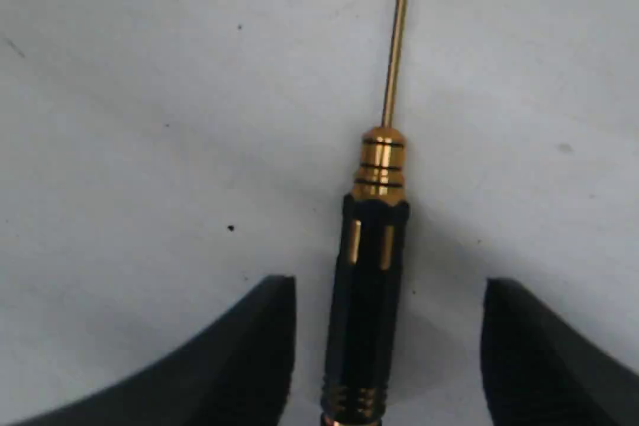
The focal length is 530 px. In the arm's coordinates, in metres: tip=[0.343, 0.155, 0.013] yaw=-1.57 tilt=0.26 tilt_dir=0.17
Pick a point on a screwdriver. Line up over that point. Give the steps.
Screwdriver: pixel (368, 278)
Going straight down, the gripper lands at: (391, 291)
Error right in the image ≈ -0.006 m
Error up in the image ≈ 0.004 m
Image right, in the arm's axes = (cos(yaw), sin(yaw)) = (cos(-1.57), sin(-1.57)) = (0.001, -1.000)
Image up, in the arm's axes = (-sin(yaw), cos(yaw)) = (1.000, 0.001)
Move = error right × image right + error up × image up = -0.006 × (0.001, -1.000) + 0.004 × (1.000, 0.001) = (0.004, 0.006) m
Goal = tip + move = (0.343, 0.155) + (0.004, 0.006) = (0.347, 0.161) m
Length of the move = √(0.004² + 0.006²) = 0.007 m
Lined up before moving (within 0.02 m)? 0.007 < 0.02, so yes
